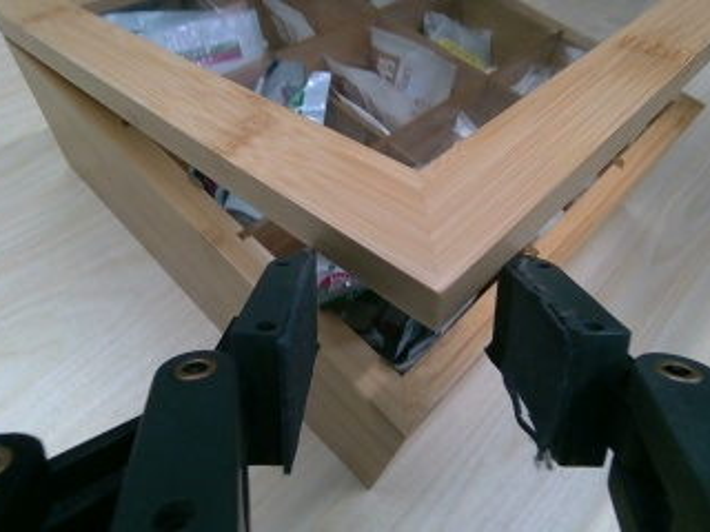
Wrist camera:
Prompt: Which of the spot at (329,167) or the spot at (480,49) is the shorter distance from the camera?
A: the spot at (329,167)
B: the spot at (480,49)
Response: A

Prompt: Check whether the spot at (245,149) lies at a greater depth than the spot at (112,116).
A: No
B: Yes
Response: A

Prompt: Distance to the spot at (688,209) exceeds distance to the spot at (380,402) by how much?
A: 97 mm
B: 164 mm
Response: B

Prompt: Work out how far the spot at (176,260) is from the camera's viewpoint.
A: 201 mm
B: 98 mm
C: 414 mm
D: 48 mm
Response: A

